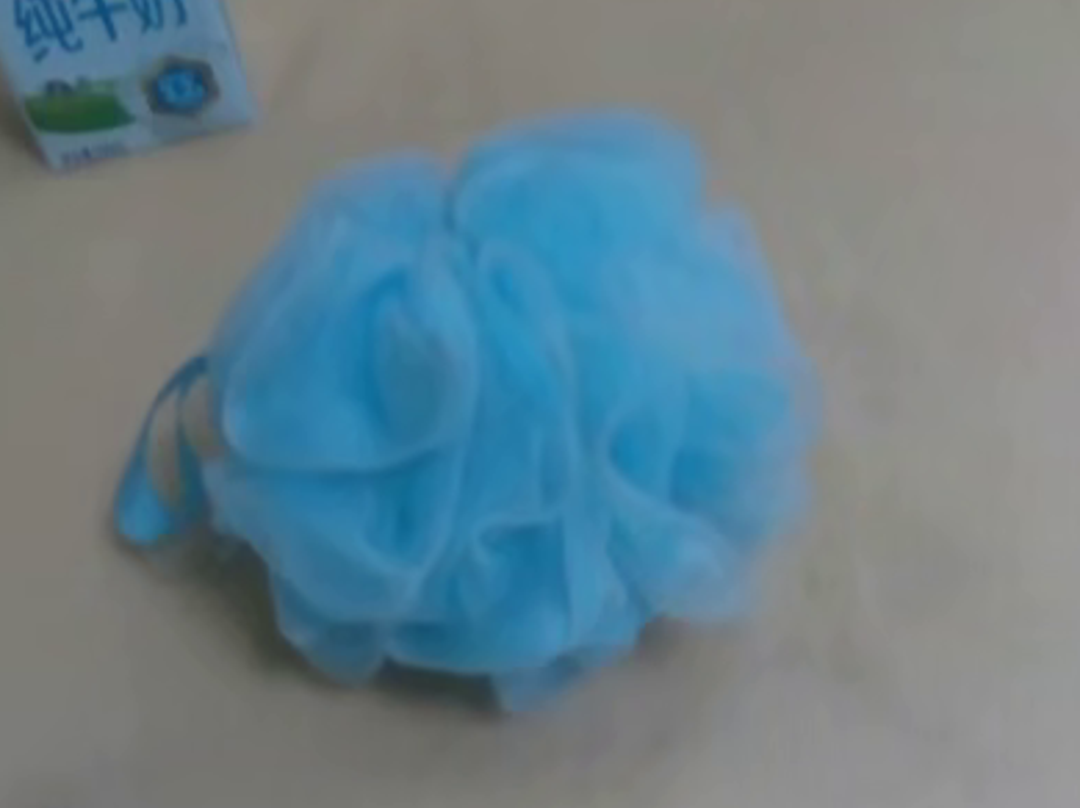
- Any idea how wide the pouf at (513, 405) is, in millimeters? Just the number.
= 124
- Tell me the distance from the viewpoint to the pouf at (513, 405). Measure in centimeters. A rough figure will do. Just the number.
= 34
